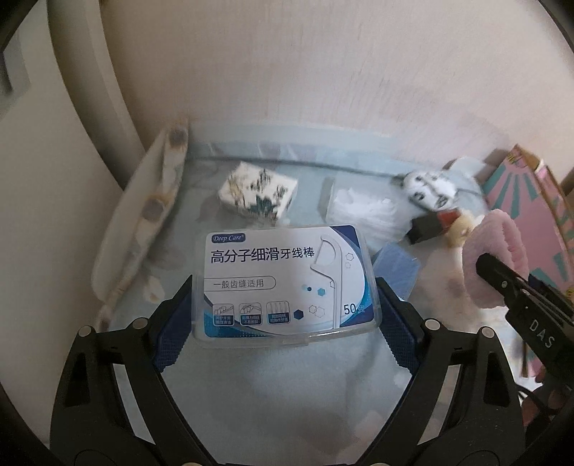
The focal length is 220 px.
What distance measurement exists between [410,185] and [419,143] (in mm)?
61

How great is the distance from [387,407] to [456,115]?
338 millimetres

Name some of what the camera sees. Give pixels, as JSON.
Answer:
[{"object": "clear floss pick box", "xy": [285, 283]}]

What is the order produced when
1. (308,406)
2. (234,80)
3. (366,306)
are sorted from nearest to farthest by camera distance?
(366,306), (308,406), (234,80)

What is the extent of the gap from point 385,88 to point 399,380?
31.2 centimetres

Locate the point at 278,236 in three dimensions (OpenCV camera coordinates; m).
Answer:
(-0.003, 0.003, 0.101)

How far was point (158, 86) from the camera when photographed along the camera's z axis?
0.211 metres

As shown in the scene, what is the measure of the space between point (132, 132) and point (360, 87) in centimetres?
29.4

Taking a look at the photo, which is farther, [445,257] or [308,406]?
[445,257]

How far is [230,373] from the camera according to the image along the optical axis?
0.513ft

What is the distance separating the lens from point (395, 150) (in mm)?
257

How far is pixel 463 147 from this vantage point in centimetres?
21.7

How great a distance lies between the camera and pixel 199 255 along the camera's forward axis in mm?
95

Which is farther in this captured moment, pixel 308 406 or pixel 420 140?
pixel 420 140

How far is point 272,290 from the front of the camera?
0.089 metres

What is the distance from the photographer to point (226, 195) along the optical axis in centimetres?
23.5

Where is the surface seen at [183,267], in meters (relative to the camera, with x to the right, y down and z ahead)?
(-0.103, 0.037, 0.205)

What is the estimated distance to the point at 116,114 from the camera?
18.2cm
